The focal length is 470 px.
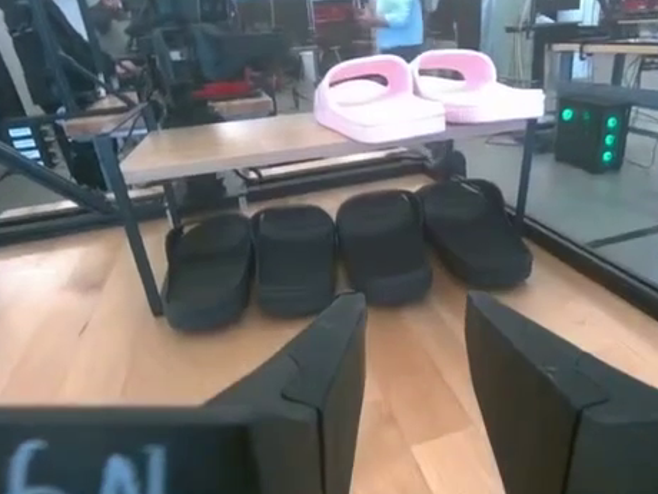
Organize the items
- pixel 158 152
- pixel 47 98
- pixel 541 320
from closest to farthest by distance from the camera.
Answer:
1. pixel 541 320
2. pixel 158 152
3. pixel 47 98

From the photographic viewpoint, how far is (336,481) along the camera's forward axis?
0.073 metres

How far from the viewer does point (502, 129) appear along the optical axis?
1.368ft

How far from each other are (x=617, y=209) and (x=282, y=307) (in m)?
2.577

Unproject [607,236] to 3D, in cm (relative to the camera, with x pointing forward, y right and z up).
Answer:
(215.7, 137.8, 4.9)

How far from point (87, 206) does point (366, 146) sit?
0.490m

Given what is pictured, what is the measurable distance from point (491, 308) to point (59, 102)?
2845 mm

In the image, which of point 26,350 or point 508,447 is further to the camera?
point 26,350

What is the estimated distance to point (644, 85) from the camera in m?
2.912

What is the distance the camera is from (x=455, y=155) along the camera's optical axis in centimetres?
73.1

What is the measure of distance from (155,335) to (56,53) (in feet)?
8.311

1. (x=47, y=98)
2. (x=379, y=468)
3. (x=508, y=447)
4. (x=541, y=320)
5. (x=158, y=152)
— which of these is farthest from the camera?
(x=47, y=98)

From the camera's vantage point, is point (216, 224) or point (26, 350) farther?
point (216, 224)

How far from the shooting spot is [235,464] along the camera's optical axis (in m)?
0.037

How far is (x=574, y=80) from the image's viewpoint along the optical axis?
342.6 centimetres

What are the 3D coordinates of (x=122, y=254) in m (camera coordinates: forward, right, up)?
(0.632, -0.267, -0.009)

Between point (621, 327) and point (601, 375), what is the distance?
1.229 feet

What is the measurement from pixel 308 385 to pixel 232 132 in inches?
19.44

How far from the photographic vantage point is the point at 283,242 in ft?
1.718

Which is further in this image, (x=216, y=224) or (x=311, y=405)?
(x=216, y=224)

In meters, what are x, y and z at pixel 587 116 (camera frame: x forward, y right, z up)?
(2.999, 1.774, 0.895)

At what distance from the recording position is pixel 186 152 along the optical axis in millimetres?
457

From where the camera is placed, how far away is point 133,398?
0.375 metres
